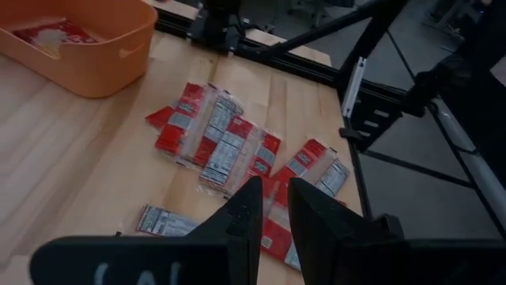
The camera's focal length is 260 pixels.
Question: tool tip to the barcode at 179,119, distance please
[meters]
Answer: 0.360 m

Question: How far in front of the end effector tip, along its axis, is the orange basket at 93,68? [meters]
Answer: 0.310 m

Question: Report the horizontal and vertical correction that brings the gripper in line with the orange basket. [meters]
Answer: left by 0.259 m, up by 0.033 m

